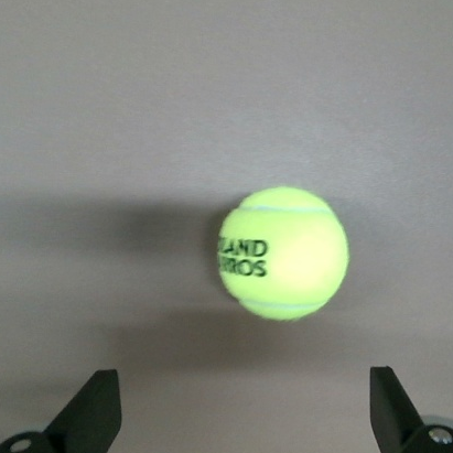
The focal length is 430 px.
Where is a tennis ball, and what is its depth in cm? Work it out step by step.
Pixel: (282, 244)
Edges: (282, 186), (282, 319)
Size in pixels = 319 - 186 = 133 px
Physical size ≈ 6.5 cm
Depth = focal length × physical size / size in pixels = 430 × 6.5 / 133 = 21.0 cm
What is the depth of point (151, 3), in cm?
24.1
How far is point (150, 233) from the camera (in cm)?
24.9
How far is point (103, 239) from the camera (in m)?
0.247
